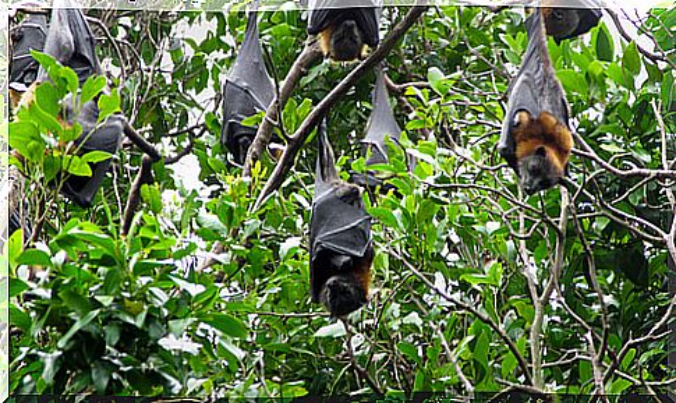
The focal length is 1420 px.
how far away is the bat with orange fur at (338, 239) from the camera in this shot
In feet, please. Round it.
=> The bat with orange fur at (338, 239) sits 7 ft from the camera.
From where this photo was taken, how far away is the point at (449, 56)? In feet, please. Round it.
=> The camera depth at the point at (449, 56) is 9 ft.
Which is closer to the camera if you compare the point at (209, 0) and the point at (336, 279)?
=> The point at (209, 0) and the point at (336, 279) differ in depth, and the closer of them is the point at (336, 279).
camera to the point at (85, 325) distance pls
In feet, please. Round it.
=> Measured from the camera, the point at (85, 325) is 5 ft away.
What's the length of the vector from the point at (336, 279) to the point at (209, 0)? In feet, please. Round it.
=> A straight line from the point at (336, 279) to the point at (209, 0) would be 3 ft long.
For the log: distance between the point at (85, 325) and the bat with orange fur at (338, 239)? In feet, please. Round it.
=> Measured point to point, the point at (85, 325) and the bat with orange fur at (338, 239) are 2 ft apart.
